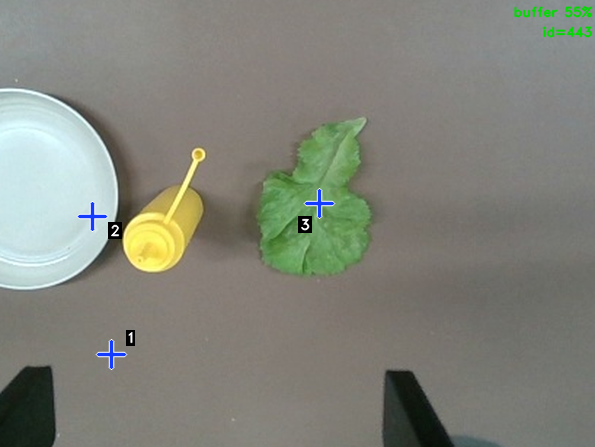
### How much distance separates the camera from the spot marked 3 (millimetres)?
Its depth is about 554 mm.

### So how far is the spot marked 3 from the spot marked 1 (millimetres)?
Around 274 mm.

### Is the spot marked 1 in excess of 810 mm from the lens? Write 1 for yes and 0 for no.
0

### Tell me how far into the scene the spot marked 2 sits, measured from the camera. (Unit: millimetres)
Estimated at 552 mm.

